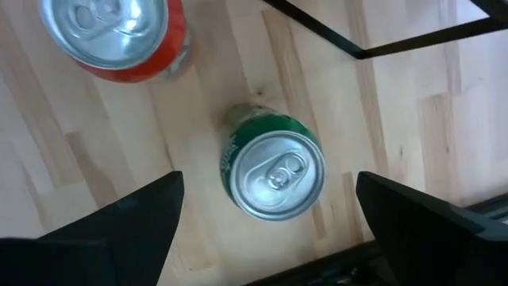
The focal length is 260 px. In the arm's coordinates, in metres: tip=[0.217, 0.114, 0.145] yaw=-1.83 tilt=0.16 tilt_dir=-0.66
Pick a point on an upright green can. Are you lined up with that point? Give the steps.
Upright green can: at (273, 172)
Spot straight below the gripper: (268, 161)
Offset right in the image ≈ 0.003 m
Offset up in the image ≈ -0.007 m
Image right, in the arm's axes = (cos(yaw), sin(yaw)) = (cos(-1.83), sin(-1.83)) = (-0.256, -0.967)
Image up, in the arm's axes = (-sin(yaw), cos(yaw)) = (0.967, -0.256)
Move = offset right · image right + offset up · image up = 0.003 · (-0.256, -0.967) + (-0.007) · (0.967, -0.256) = (-0.008, -0.001) m
Goal = tip + move = (0.217, 0.114) + (-0.008, -0.001) = (0.209, 0.113) m
Distance to move = √((-0.008)² + (-0.001)²) = 0.008 m
Lined up (within 0.02 m)? 0.008 < 0.02, so yes
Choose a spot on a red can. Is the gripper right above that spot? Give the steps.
Red can: at (119, 36)
Spot straight below the gripper: (268, 161)
Offset right in the image ≈ -0.072 m
Offset up in the image ≈ 0.064 m
Image right, in the arm's axes = (cos(yaw), sin(yaw)) = (cos(-1.83), sin(-1.83)) = (-0.256, -0.967)
Image up, in the arm's axes = (-sin(yaw), cos(yaw)) = (0.967, -0.256)
Move = offset right · image right + offset up · image up = -0.072 · (-0.256, -0.967) + 0.064 · (0.967, -0.256) = (0.080, 0.053) m
Goal = tip + move = (0.217, 0.114) + (0.080, 0.053) = (0.297, 0.167) m
Distance to move = √(0.080² + 0.053²) = 0.096 m
Lined up (within 0.02 m)? 0.096 ≥ 0.02, so no
